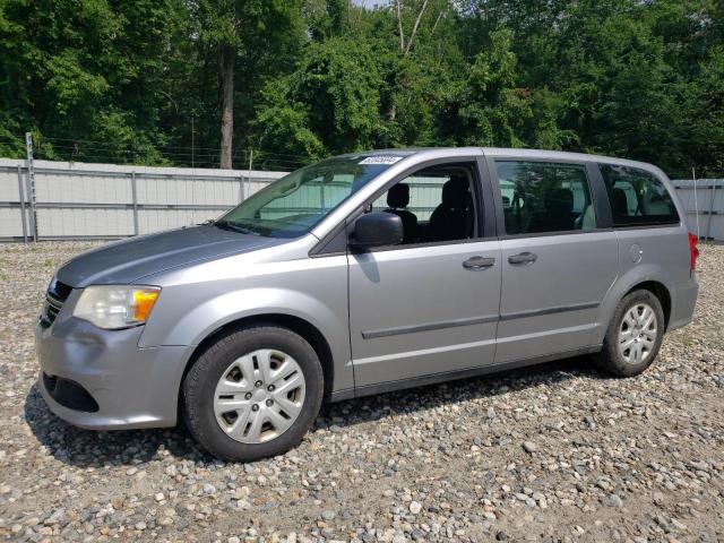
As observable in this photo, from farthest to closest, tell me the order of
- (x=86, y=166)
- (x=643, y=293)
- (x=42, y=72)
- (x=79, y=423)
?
(x=42, y=72)
(x=86, y=166)
(x=643, y=293)
(x=79, y=423)

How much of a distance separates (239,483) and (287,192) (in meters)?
2.00

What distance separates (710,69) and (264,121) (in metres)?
20.9

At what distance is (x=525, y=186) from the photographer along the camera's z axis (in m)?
4.08

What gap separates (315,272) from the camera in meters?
3.20

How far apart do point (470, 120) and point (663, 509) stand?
23405 millimetres

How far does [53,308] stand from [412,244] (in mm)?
2081

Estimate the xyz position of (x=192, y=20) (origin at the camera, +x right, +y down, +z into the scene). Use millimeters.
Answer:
(-7795, -11550, 26734)

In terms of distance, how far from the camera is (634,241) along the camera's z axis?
4.46 m

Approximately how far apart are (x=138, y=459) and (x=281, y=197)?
1.91m

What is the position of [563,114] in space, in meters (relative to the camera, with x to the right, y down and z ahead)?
(10.63, -8.25, 30.55)

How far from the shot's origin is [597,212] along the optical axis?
4359 millimetres

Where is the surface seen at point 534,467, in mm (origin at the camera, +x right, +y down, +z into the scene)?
(953, 1085, 3205)

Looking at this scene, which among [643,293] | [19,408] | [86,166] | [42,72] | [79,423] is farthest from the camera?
[42,72]

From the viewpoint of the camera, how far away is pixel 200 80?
30.1m

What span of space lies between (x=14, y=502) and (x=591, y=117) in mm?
31911

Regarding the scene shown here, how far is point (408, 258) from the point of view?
11.5ft

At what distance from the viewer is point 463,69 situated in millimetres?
30984

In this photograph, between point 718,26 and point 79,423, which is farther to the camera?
point 718,26

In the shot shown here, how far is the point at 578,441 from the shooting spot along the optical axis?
139 inches

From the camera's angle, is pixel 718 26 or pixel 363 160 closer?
pixel 363 160

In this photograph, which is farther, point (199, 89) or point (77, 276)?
point (199, 89)

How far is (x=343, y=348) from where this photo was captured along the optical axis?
10.9 feet
